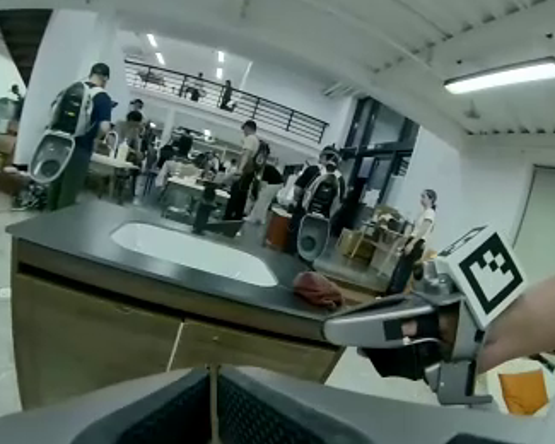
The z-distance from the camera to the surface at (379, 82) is 126.9 inches.
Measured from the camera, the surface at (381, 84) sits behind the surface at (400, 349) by 118.4 inches.
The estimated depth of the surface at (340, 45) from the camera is 109.8 inches.
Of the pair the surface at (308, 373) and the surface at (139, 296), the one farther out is the surface at (308, 373).
